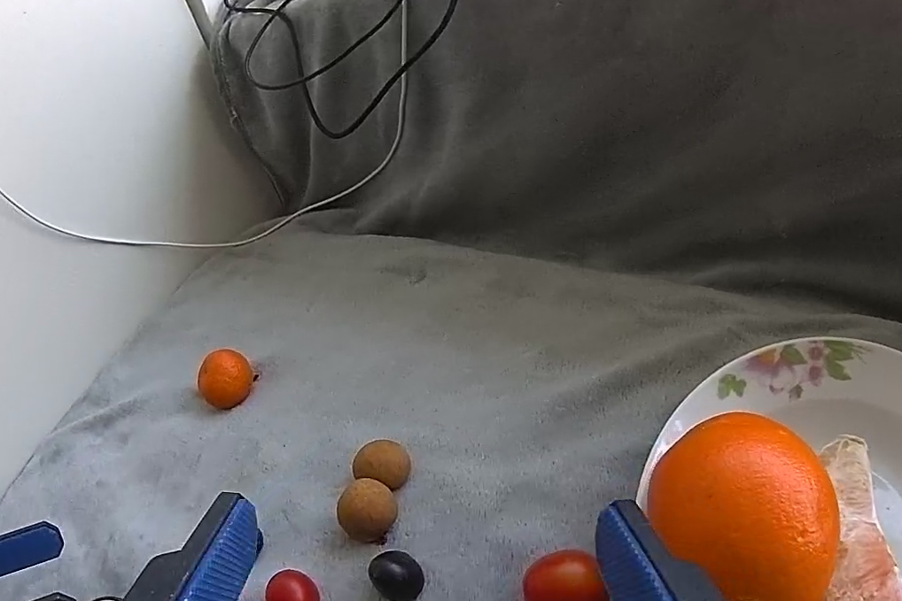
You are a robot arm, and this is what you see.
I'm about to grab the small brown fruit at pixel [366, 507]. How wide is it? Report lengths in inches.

About 1.0 inches, judging by the image.

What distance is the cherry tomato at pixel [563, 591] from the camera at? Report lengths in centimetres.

The camera is 17.4 centimetres from the cherry tomato at pixel [563, 591].

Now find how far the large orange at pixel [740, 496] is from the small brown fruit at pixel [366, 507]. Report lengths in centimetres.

Approximately 15.0 centimetres.

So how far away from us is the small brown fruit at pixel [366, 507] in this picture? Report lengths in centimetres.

It's about 22.6 centimetres away.

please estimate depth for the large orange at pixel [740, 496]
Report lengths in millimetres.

Roughly 129 millimetres.

